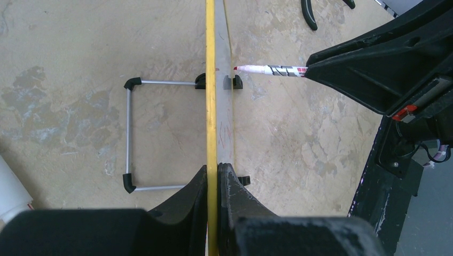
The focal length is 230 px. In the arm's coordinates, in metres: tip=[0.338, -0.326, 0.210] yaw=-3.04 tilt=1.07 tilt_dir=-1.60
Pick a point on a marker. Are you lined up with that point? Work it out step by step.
Marker: at (275, 70)
Spot straight below the gripper: (191, 173)
Error right in the picture ≈ 0.065 m
Error up in the picture ≈ 0.097 m
Picture right, in the arm's axes = (cos(yaw), sin(yaw)) = (cos(-3.04), sin(-3.04)) = (-0.995, -0.101)
Picture up, in the arm's axes = (-sin(yaw), cos(yaw)) = (0.101, -0.995)
Move = error right * picture right + error up * picture up = 0.065 * (-0.995, -0.101) + 0.097 * (0.101, -0.995) = (-0.055, -0.103) m
Goal = tip + move = (0.338, -0.326) + (-0.055, -0.103) = (0.283, -0.429) m
Distance to move = sqrt((-0.055)^2 + (-0.103)^2) = 0.117 m
Lined up (within 0.02 m)? 0.117 >= 0.02, so no
